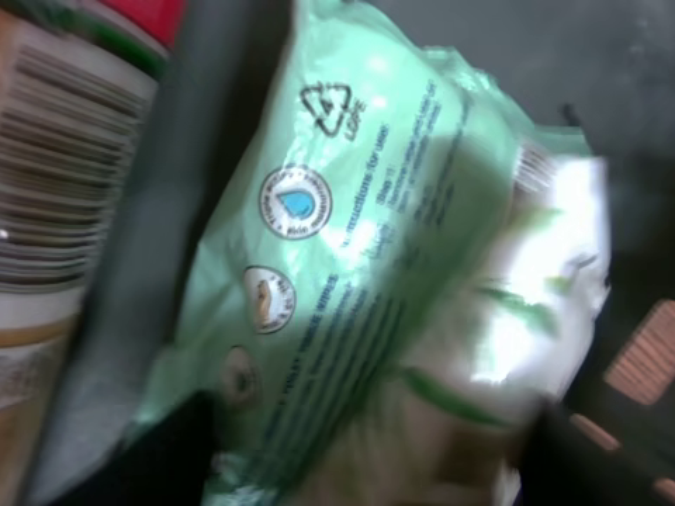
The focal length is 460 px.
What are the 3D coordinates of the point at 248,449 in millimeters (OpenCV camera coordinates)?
(-16, 36, 83)

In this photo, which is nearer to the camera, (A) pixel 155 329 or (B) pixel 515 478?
(B) pixel 515 478

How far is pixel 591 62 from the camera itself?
0.117m

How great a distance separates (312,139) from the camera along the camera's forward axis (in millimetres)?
77

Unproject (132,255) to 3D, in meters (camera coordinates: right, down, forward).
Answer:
(-0.048, 0.001, 0.108)

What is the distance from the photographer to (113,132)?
0.079 m

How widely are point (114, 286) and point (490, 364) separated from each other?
0.085 meters

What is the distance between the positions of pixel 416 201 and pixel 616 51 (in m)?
0.081

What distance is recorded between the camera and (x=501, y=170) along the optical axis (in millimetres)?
87

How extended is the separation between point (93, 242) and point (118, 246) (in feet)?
0.070

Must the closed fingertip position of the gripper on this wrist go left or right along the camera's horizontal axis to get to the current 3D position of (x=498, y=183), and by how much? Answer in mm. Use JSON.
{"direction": "right", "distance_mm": 28}

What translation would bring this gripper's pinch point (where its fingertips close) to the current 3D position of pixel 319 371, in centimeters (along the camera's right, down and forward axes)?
(-0.6, -1.3, -1.3)

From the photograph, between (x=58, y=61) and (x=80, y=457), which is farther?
(x=80, y=457)

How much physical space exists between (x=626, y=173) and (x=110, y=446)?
153 millimetres

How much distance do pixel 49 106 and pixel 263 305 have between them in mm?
44

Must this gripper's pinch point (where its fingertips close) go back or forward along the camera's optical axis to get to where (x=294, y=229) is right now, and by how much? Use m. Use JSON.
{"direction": "back", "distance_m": 0.018}

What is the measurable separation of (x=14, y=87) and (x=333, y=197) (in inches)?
1.91

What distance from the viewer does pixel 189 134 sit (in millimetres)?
106

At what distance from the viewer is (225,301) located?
83 millimetres

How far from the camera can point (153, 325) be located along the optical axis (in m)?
0.112

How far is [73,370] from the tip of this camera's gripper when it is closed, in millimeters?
68

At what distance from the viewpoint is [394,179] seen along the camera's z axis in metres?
0.080

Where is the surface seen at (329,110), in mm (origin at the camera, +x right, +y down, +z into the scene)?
(-1, -24, 77)

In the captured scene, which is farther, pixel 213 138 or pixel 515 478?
pixel 213 138

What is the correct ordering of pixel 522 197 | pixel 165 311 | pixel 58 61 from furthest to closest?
1. pixel 165 311
2. pixel 522 197
3. pixel 58 61

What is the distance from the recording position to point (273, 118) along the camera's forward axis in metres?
0.077

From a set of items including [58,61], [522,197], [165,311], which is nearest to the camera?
[58,61]
